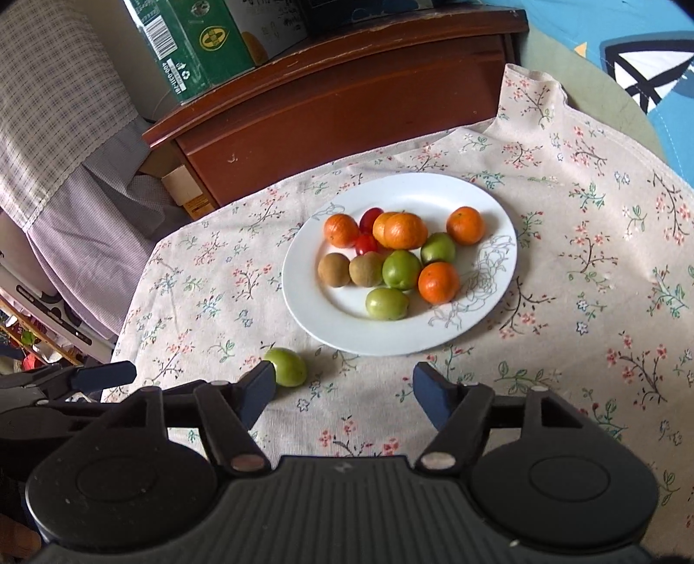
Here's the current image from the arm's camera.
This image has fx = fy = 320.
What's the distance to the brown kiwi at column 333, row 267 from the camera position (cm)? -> about 25.6 cm
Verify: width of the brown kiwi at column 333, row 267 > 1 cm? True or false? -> true
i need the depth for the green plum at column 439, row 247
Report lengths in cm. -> about 23.0 cm
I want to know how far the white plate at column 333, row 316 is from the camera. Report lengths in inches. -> about 9.7 in
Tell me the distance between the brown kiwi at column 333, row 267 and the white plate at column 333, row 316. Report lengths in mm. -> about 39 mm
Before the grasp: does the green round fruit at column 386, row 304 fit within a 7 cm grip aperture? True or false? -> true
